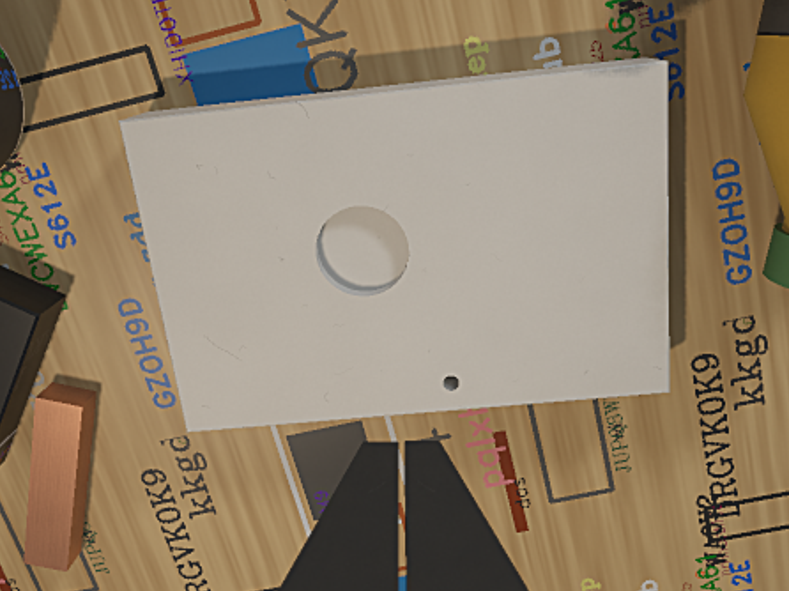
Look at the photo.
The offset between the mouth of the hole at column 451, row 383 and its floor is 0.8 cm.
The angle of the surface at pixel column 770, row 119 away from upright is 11°.
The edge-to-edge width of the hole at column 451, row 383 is 0.5 cm.
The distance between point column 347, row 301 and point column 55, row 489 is 12.3 cm.
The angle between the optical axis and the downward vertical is 19°.
